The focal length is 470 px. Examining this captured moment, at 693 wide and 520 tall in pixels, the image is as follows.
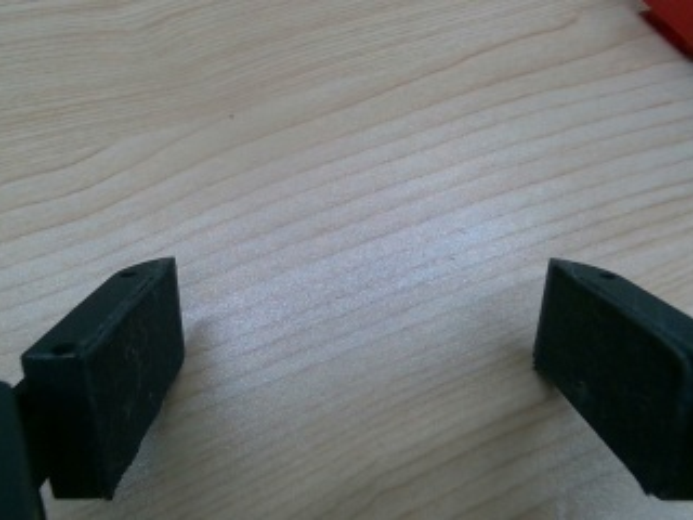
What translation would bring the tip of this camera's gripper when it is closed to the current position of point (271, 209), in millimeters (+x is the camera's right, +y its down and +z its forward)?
(-21, -21, 6)

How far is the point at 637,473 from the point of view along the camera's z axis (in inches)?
2.67

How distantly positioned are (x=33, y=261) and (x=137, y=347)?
6.1 centimetres

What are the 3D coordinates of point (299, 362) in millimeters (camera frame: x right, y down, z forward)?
(-10, 22, 102)

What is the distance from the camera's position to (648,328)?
0.212 feet

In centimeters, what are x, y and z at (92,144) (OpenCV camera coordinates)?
(-7.2, -3.3, 12.7)

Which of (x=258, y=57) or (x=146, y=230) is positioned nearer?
(x=146, y=230)

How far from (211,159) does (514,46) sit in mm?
105

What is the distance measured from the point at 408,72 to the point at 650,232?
81 mm

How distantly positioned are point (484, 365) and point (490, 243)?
0.031 metres

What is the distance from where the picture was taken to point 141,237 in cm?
11.4

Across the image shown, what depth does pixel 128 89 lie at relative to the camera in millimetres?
138

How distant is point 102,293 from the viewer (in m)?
0.070

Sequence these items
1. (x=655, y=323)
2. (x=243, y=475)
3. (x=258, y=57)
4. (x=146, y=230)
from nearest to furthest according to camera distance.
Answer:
(x=655, y=323)
(x=243, y=475)
(x=146, y=230)
(x=258, y=57)

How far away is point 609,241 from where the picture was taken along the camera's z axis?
121mm

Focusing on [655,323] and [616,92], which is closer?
[655,323]

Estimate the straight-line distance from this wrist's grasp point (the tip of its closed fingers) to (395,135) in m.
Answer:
0.049

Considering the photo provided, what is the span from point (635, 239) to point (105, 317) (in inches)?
4.80

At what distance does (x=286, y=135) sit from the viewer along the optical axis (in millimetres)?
132

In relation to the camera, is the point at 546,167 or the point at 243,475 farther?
the point at 546,167

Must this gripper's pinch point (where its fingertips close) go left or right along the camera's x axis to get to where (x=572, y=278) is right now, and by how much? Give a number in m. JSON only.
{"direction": "right", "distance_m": 0.036}

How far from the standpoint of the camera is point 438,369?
0.103 m

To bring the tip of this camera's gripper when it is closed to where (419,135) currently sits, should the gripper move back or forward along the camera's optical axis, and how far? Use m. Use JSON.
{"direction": "forward", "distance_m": 0.021}

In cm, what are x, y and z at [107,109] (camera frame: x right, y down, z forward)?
(-7.1, -4.4, 13.3)

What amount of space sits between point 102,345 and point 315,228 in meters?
0.066

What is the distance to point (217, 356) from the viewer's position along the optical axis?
10.1 cm

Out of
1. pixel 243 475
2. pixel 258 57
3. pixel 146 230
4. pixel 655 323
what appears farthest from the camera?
pixel 258 57
